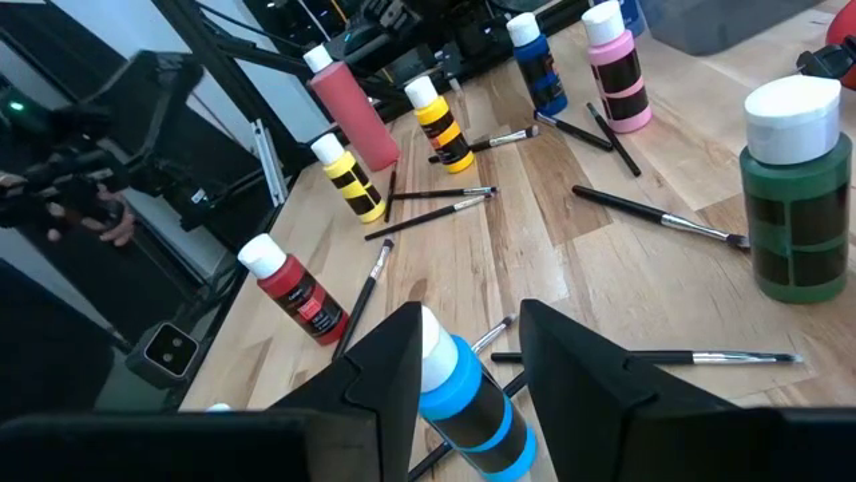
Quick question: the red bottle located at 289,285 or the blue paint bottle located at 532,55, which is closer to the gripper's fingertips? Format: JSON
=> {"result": "red bottle"}
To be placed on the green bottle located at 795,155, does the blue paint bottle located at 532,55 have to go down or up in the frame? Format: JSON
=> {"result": "down"}
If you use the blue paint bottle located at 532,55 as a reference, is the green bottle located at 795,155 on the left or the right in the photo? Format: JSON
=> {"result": "right"}
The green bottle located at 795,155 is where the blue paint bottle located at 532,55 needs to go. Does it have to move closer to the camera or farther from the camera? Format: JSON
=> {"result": "closer"}
